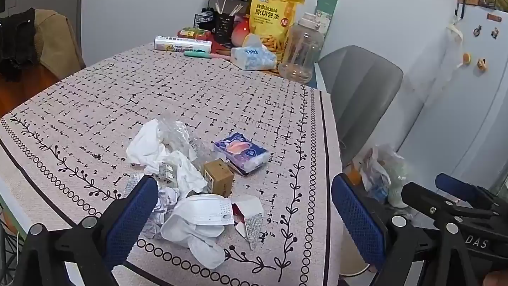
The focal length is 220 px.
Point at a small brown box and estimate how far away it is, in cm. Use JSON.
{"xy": [217, 173], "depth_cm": 25.1}
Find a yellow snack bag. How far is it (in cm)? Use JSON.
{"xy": [272, 11], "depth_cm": 78.8}
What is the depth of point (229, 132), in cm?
40.0
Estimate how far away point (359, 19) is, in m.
0.931
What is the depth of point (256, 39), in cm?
68.6
